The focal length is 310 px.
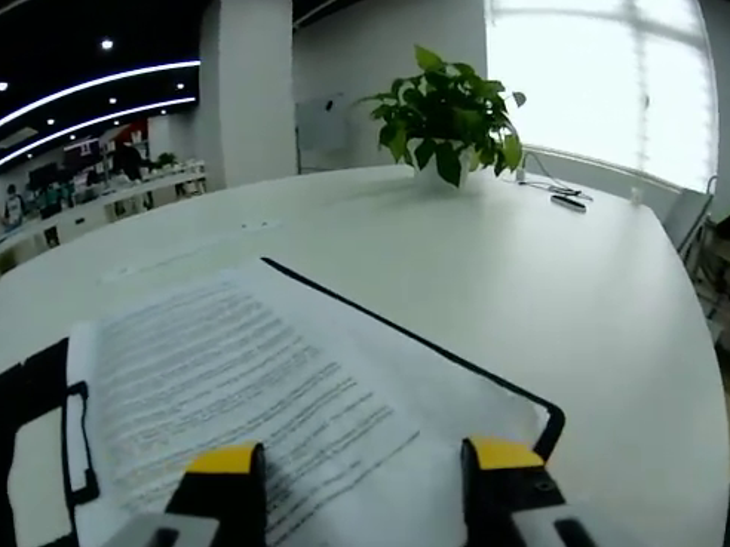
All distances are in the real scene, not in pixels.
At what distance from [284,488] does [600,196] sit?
4.811ft

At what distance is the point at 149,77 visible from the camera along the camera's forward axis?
3897mm

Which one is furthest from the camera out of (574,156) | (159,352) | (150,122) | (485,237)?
(150,122)

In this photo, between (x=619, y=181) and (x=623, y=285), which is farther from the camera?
(x=619, y=181)

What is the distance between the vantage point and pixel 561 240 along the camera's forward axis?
15.99 inches

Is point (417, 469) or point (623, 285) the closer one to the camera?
point (417, 469)

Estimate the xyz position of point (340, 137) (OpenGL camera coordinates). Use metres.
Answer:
(-0.252, 1.433, -3.047)

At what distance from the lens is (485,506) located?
5.7 cm

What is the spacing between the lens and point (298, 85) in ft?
10.821

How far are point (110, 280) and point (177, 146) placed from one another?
22.144 feet

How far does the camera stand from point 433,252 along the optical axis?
34.5 centimetres

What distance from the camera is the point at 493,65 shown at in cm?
186.7

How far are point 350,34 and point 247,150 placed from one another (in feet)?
5.662

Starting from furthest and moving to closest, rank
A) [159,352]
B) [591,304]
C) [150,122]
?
[150,122]
[591,304]
[159,352]

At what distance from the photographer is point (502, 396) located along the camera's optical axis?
5.30 inches

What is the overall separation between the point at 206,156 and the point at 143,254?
274.9cm

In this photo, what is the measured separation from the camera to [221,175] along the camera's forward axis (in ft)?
8.128

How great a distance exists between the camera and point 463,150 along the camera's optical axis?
2.142ft

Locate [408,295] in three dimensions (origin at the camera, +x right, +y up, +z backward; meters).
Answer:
(0.036, -0.018, -0.255)

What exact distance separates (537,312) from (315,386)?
0.187 meters

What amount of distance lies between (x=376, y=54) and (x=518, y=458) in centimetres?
330.2

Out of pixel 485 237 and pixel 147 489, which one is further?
pixel 485 237

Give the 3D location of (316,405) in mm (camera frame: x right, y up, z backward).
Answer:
(-23, -62, -136)
